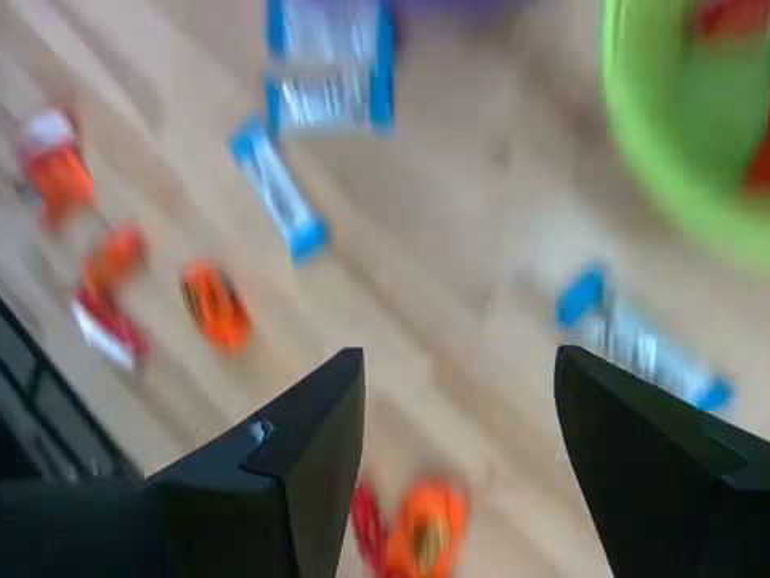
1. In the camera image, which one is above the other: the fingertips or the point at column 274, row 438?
the fingertips
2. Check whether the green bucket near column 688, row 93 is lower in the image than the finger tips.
no
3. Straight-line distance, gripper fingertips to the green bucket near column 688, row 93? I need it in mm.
210
